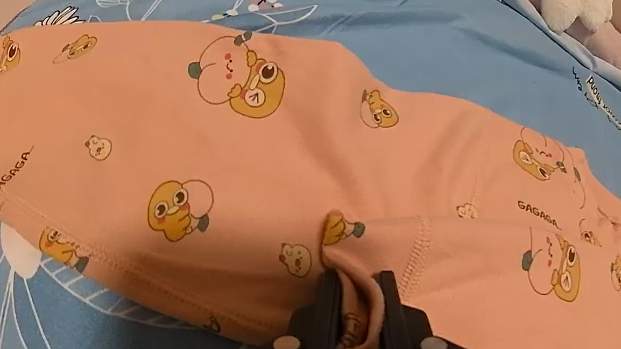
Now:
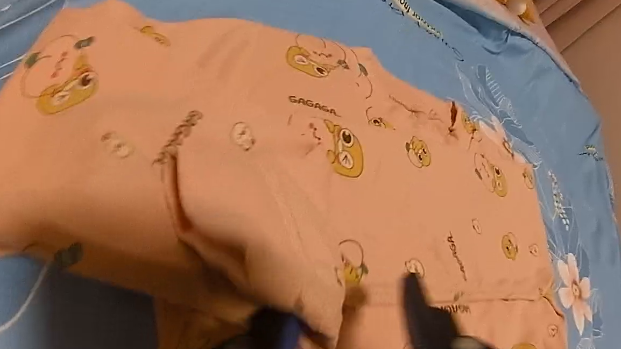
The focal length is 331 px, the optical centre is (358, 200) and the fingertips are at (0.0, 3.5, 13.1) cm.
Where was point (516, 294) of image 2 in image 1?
out of view
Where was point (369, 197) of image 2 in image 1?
[579, 324]
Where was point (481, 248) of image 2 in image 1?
out of view
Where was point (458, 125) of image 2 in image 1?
out of view
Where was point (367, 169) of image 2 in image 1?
[580, 292]
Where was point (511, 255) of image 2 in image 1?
out of view
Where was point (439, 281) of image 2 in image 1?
out of view
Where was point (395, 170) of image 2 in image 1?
[599, 294]
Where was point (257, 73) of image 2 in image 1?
[492, 170]
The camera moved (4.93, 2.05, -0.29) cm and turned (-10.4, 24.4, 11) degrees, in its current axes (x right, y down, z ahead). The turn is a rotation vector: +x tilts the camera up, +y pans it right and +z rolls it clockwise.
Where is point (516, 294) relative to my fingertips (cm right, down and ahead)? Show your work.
Match in image 1: out of view, so can't triangulate
Depth ≈ 23.5 cm
Right of the camera ≈ 12.6 cm
Down from the camera ≈ 7.6 cm
Offset = (right, down, depth) - fingertips = (12.6, 7.6, 23.5) - (0.0, 3.5, 13.1) = (12.6, 4.1, 10.4) cm
Between the fingers? no
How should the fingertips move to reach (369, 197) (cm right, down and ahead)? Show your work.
Match in image 1: (579, 324)
Lens distortion: too large to triangulate
Depth ≈ 18.5 cm
Right of the camera = (x - centre x) * depth / focal length = (369 - 358) * 18.5 / 331 = 0.6 cm
Down from the camera = (y - centre y) * depth / focal length = (197 - 200) * 18.5 / 331 = -0.2 cm
Offset = (right, down, depth) - fingertips = (0.6, -0.2, 18.5) - (0.0, 3.5, 13.1) = (0.6, -3.7, 5.4) cm
Between the fingers? no
